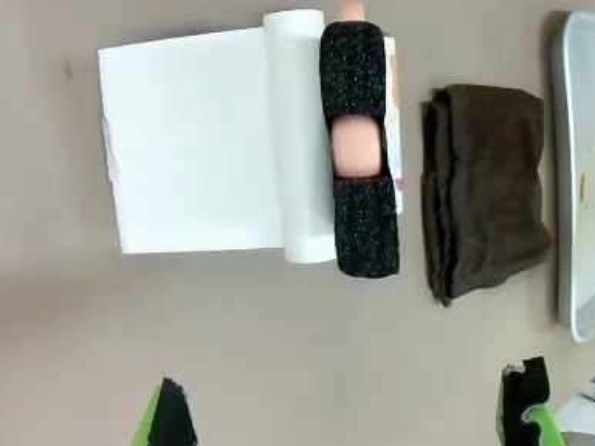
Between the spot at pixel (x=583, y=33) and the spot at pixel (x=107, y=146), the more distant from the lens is the spot at pixel (x=583, y=33).
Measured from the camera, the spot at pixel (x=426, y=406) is 44.9 cm away.
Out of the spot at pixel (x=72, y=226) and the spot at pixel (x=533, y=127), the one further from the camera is the spot at pixel (x=533, y=127).
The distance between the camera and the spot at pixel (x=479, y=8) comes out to 43.4 cm.
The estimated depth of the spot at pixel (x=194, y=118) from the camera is 25.2 cm.
